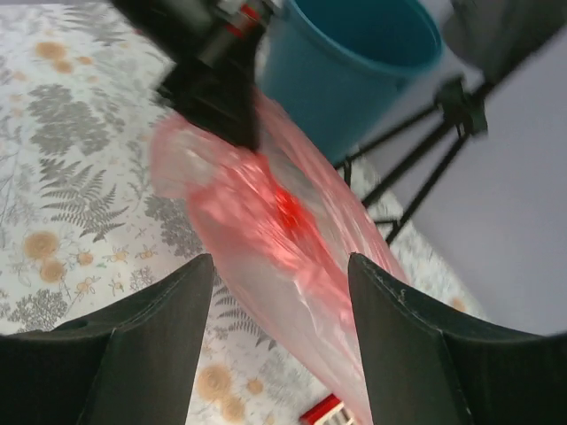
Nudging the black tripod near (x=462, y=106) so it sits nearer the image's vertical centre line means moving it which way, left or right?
Left.

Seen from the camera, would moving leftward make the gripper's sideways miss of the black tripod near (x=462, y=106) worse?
Yes.

